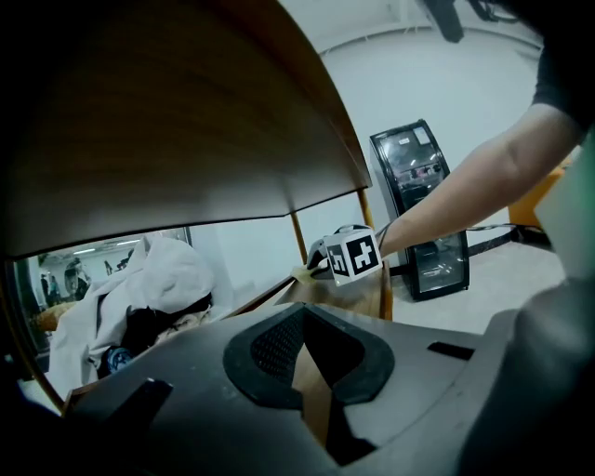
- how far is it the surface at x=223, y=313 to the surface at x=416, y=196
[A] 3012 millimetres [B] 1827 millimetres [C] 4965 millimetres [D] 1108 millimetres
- [D] 1108 millimetres
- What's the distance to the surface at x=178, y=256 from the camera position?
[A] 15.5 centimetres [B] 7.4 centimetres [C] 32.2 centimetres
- [C] 32.2 centimetres
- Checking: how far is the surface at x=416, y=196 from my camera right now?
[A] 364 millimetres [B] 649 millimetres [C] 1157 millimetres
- [B] 649 millimetres
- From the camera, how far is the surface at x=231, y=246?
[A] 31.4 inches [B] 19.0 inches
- [B] 19.0 inches
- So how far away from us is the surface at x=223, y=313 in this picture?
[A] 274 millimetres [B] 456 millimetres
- [B] 456 millimetres
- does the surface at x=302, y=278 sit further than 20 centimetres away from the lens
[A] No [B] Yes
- [B] Yes
